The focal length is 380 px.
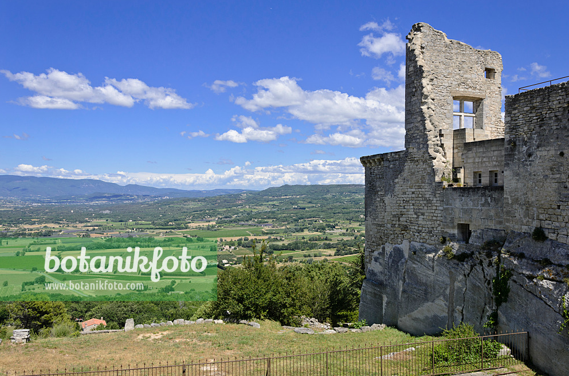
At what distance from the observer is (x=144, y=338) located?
767 inches

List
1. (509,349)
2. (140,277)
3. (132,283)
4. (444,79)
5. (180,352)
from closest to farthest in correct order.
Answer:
(509,349)
(180,352)
(444,79)
(132,283)
(140,277)

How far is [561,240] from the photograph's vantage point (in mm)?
12888

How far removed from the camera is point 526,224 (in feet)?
47.1

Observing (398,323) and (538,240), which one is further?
(398,323)

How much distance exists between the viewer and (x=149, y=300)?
53592 millimetres

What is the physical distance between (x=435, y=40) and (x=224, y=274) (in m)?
18.6

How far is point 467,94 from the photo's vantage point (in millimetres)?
20025

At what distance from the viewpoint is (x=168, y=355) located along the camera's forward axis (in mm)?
15841

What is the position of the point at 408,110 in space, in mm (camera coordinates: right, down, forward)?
(6507, -4077, 20032)

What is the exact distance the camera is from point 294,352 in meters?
15.6

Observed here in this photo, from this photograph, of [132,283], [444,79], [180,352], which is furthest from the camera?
[132,283]

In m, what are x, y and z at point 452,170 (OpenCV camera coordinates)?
(8.29, -0.84, 18.91)

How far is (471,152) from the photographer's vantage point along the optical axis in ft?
60.3

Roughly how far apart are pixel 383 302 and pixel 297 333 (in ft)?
17.8

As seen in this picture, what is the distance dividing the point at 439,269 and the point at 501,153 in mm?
5937

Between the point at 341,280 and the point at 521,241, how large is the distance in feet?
64.1

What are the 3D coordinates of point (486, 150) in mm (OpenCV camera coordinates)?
(9279, -1711, 17638)

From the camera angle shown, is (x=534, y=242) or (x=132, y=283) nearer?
(x=534, y=242)

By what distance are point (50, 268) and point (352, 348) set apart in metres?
41.5

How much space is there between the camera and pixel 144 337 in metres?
19.7

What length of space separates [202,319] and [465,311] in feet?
48.1

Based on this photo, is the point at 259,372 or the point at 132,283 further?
the point at 132,283
